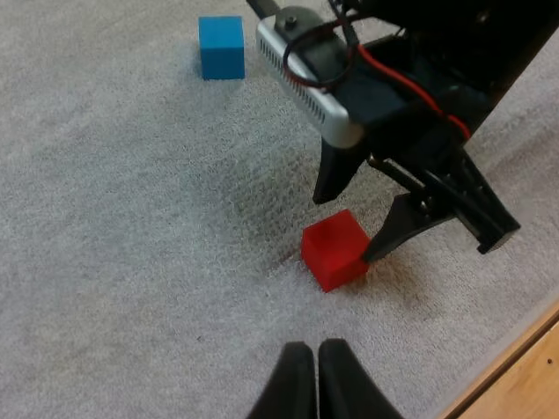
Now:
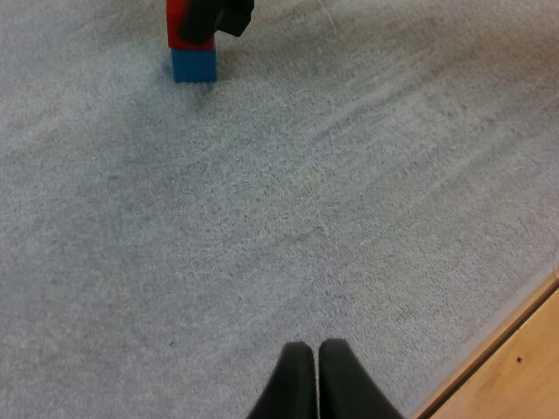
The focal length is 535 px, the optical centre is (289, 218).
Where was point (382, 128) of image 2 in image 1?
hidden
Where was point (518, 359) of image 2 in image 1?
[549, 361]
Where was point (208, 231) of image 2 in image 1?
[235, 227]
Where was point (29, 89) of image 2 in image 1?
[61, 86]
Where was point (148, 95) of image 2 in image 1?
[177, 93]
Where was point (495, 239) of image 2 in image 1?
[525, 239]
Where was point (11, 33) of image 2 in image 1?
[44, 32]
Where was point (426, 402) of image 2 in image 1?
[454, 403]
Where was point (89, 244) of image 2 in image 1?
[119, 239]
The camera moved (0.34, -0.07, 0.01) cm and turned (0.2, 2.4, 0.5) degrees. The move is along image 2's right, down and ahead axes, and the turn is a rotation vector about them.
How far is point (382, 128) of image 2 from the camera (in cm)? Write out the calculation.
In image 1: hidden, so can't triangulate
Estimated depth: about 50.5 cm
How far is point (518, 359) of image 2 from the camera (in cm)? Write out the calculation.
In image 1: (549, 361)
Lens distortion: small
Corrected for the turn = (549, 361) rotated by (-0.2, -2.4, -0.5) degrees = (523, 358)
Shift in x = 523 - 518 = 5 px, too small to triangulate
Estimated depth: about 40.0 cm
